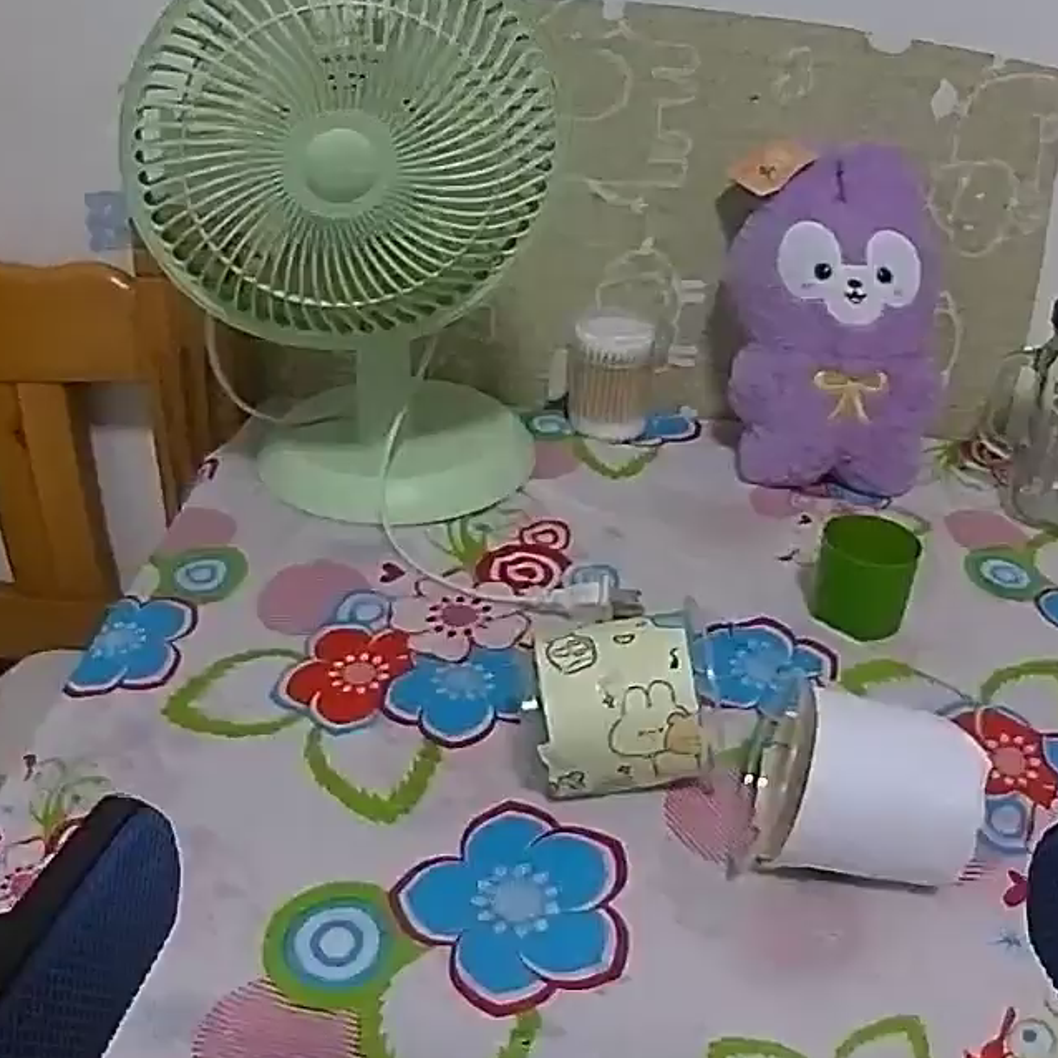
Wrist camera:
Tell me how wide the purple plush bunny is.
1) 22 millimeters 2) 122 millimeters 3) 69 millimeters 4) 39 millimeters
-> 2
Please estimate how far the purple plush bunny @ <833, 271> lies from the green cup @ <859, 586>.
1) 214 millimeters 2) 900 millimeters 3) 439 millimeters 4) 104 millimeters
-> 1
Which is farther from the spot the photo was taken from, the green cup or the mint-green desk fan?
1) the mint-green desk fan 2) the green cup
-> 2
